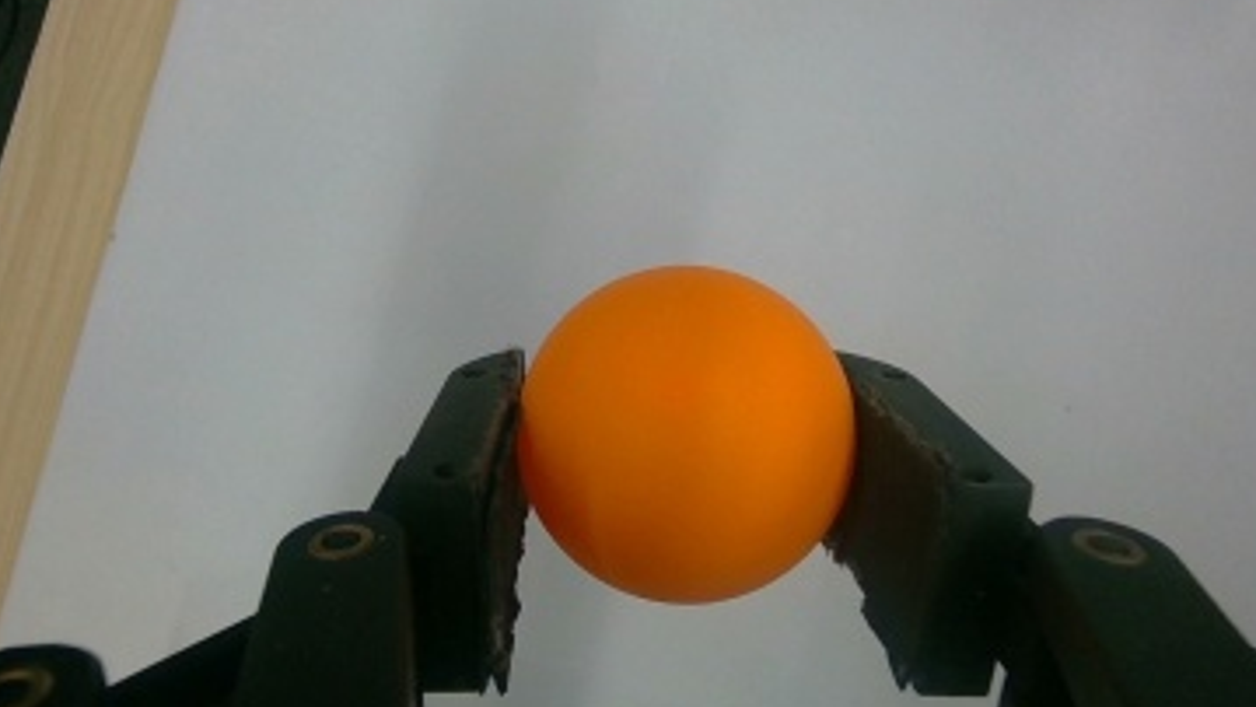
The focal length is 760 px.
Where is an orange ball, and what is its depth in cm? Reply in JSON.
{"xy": [687, 411], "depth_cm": 7.2}
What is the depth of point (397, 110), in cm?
30.9
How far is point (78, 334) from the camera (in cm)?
34.8
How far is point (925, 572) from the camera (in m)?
0.067
